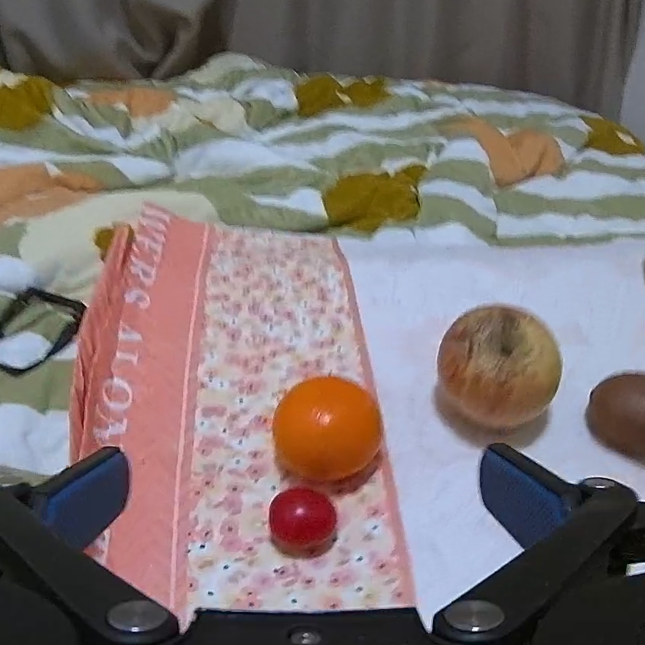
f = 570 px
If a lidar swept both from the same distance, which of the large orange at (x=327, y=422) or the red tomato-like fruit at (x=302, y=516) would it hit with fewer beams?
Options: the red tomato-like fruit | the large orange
the red tomato-like fruit
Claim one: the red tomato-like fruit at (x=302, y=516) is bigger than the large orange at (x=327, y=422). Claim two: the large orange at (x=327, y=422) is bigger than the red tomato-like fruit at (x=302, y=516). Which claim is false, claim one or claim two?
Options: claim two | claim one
claim one
